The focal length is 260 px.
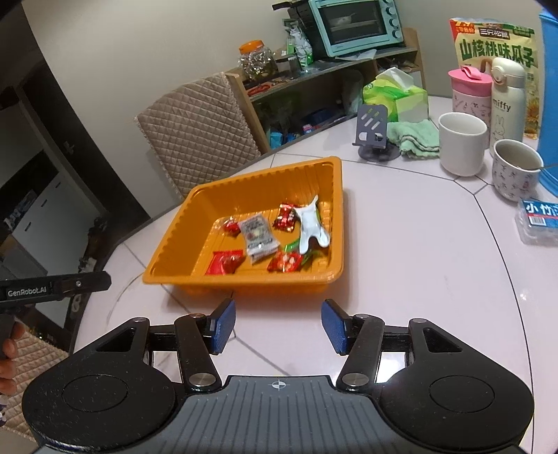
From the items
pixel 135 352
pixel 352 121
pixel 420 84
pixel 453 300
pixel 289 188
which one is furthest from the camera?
pixel 420 84

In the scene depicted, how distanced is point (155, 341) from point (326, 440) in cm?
7.0

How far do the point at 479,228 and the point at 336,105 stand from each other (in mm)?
1202

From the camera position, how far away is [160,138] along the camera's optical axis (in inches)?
38.60

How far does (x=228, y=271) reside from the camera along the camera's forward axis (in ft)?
1.177

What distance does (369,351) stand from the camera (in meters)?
0.070

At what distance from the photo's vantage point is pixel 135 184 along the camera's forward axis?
1292 mm

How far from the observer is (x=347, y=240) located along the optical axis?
347mm

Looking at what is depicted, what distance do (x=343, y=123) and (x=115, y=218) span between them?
2.888 m

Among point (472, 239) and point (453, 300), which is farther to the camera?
point (472, 239)

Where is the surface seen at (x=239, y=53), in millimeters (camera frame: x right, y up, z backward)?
(-192, 912, -1017)

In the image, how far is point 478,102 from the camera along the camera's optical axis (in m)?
0.301

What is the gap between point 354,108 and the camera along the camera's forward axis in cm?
112.9

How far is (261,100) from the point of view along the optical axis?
1188 millimetres

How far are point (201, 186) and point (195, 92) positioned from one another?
28.57 inches

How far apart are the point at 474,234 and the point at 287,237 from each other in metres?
0.269

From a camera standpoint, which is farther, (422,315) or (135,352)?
(422,315)

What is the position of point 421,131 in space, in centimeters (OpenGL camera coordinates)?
(27.0, 20.6, -40.8)

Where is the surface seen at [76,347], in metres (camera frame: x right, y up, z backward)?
(-0.421, -0.221, -0.390)

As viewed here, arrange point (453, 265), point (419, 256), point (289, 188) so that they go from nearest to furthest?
point (453, 265) < point (419, 256) < point (289, 188)

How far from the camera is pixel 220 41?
95.4cm

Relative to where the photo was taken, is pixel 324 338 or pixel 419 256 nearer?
pixel 324 338

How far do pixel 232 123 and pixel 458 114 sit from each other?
3.024 feet
